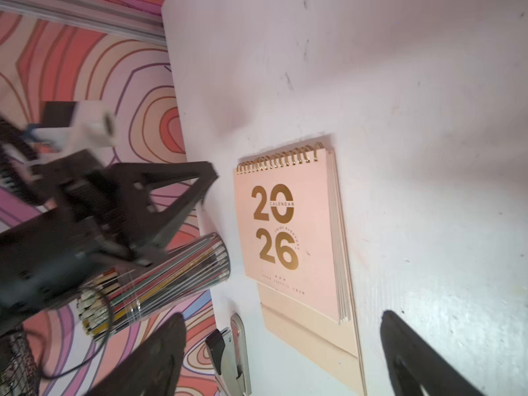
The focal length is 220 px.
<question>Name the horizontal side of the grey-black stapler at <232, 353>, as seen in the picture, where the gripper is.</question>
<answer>right</answer>
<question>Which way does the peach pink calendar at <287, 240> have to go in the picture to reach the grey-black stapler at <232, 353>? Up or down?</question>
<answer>down</answer>
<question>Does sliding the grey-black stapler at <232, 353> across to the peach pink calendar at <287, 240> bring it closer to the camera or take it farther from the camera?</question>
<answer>closer</answer>
